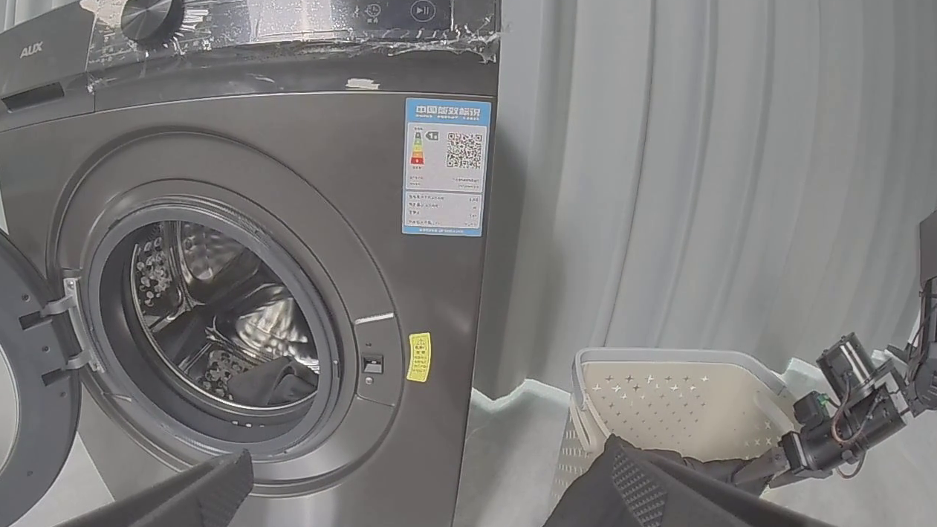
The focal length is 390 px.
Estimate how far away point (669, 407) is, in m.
0.638
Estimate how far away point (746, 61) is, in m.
0.727
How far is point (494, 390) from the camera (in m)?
1.001
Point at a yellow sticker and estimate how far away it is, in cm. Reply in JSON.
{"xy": [421, 354], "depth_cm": 36.1}
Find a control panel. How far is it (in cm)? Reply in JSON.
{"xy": [338, 7], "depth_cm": 25.9}
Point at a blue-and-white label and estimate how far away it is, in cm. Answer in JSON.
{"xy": [446, 169], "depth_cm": 30.3}
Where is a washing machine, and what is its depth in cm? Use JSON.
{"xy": [291, 524], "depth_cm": 46.5}
